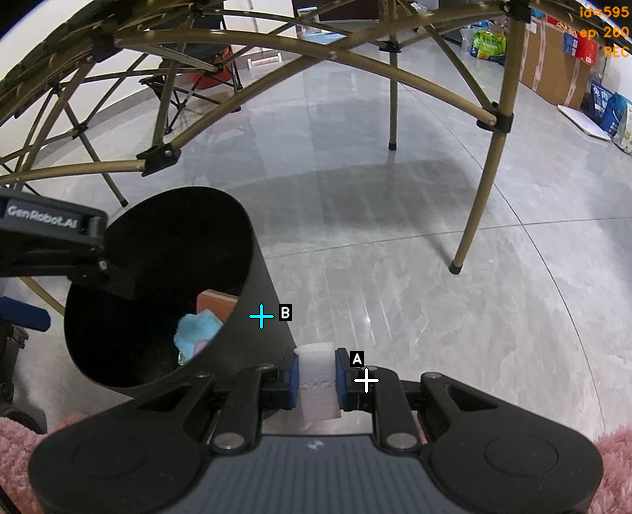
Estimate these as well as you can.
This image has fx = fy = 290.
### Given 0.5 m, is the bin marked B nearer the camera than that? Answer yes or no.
Yes

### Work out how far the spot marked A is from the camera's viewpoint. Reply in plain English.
From where the picture was taken, the spot marked A is about 0.097 m away.

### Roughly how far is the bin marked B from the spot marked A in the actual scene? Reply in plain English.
The spot marked A lies at a distance from the bin marked B of about 0.151 m.

